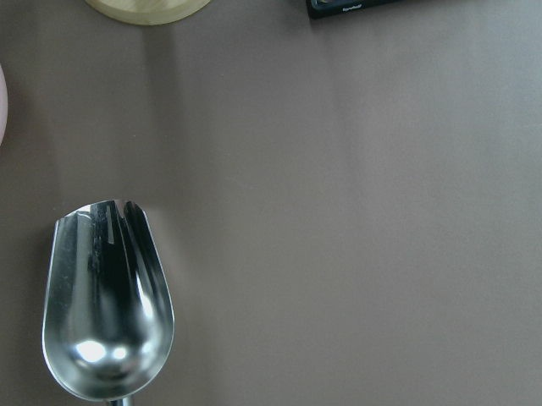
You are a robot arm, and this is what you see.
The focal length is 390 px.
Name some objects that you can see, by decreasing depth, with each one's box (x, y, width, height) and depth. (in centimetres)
metal scoop: [42, 200, 132, 206]; 30.4 cm
pink round object: [0, 66, 8, 77]; 27.7 cm

